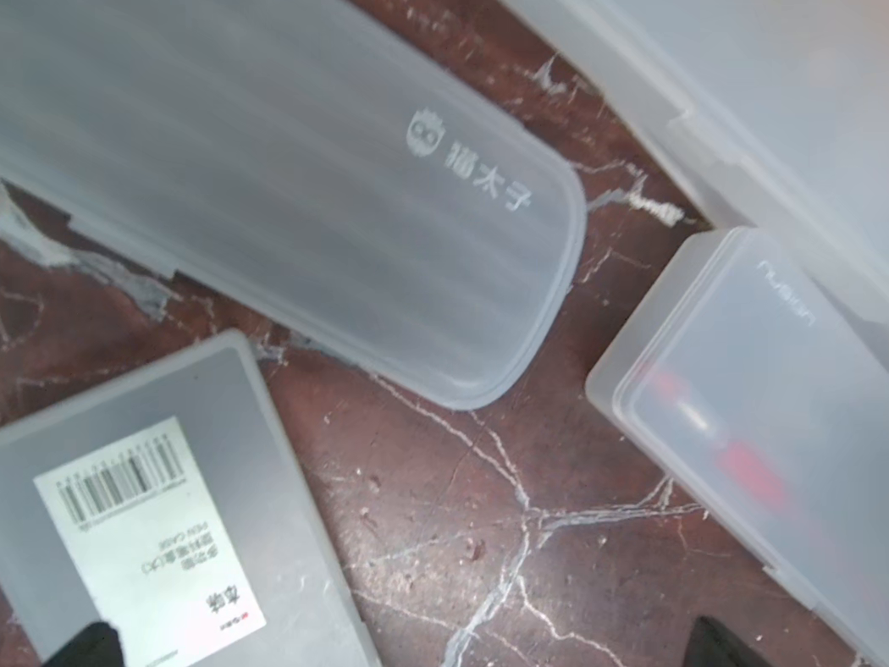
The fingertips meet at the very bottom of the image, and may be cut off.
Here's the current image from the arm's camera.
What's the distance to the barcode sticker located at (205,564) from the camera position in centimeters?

14.4 centimetres

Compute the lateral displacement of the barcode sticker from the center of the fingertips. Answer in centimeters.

4.9 centimetres left

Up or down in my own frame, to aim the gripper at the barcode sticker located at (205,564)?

down

